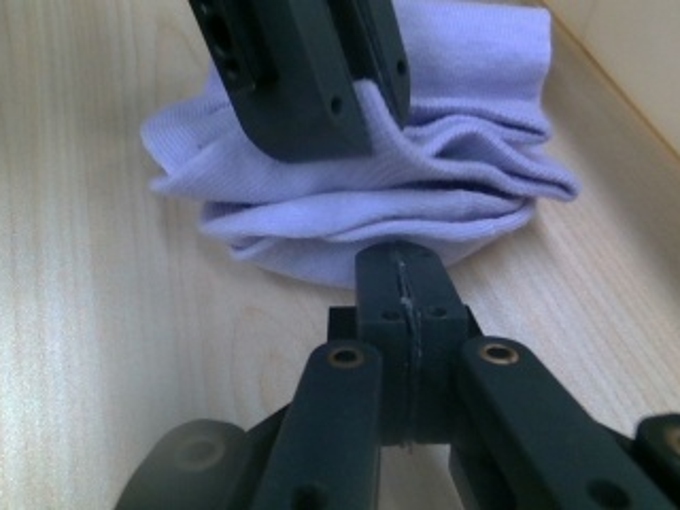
1. How far does the camera sit from the surface at <171, 370>? Tell me briefly.
I'd estimate 4.4 inches.
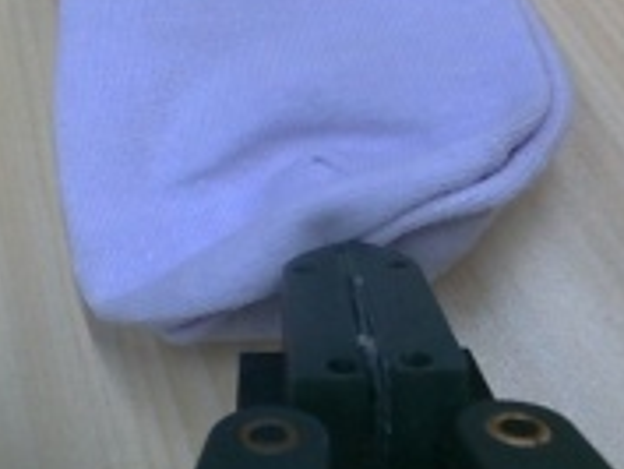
2. How far does the camera sit from the surface at <209, 185>? Tell me briefly.
I'd estimate 4.6 inches.
